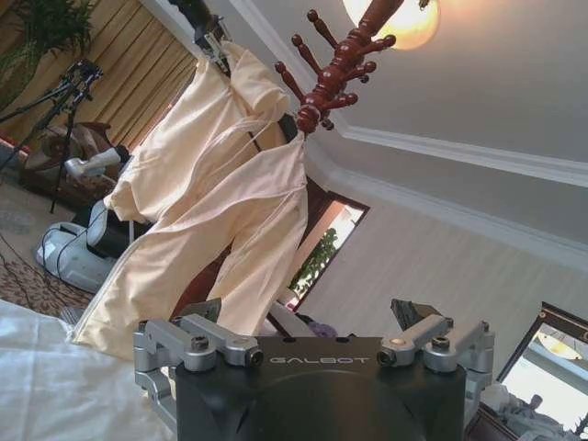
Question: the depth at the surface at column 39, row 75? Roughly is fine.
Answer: 3.9 m

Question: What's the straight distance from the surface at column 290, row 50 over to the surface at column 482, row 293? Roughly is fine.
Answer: 3.1 m

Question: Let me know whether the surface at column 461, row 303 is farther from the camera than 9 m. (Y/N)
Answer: N

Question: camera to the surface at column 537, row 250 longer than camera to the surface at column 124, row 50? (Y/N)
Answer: N

